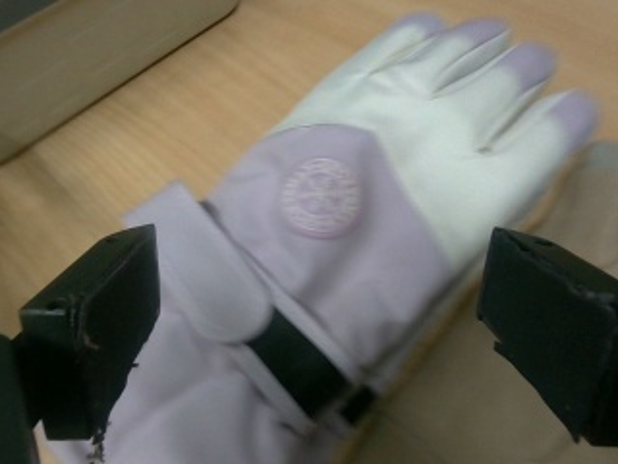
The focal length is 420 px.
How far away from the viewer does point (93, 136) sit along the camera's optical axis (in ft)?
0.910

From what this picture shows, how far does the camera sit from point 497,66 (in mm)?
179

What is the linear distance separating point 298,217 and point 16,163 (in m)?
0.237

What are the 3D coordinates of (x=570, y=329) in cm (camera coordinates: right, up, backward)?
(4.3, -1.6, -7.2)

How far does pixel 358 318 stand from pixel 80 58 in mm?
253

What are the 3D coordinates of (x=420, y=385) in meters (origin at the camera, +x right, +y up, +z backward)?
(0.046, -0.064, -0.180)

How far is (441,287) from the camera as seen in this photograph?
0.467ft

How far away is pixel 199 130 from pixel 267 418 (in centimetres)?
19.7

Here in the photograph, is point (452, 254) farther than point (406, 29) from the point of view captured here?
No

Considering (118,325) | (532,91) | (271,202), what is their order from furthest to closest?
(532,91)
(271,202)
(118,325)

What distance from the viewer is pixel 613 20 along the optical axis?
0.949 ft

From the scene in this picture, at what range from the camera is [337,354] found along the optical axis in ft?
0.429

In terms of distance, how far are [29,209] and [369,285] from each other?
0.225m

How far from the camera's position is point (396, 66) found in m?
0.177

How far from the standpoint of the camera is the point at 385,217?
0.147 m

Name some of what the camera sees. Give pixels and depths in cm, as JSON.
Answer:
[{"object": "glove", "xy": [352, 240], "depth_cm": 14.4}]

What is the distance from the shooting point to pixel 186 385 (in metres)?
0.132

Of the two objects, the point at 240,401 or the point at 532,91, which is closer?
the point at 240,401
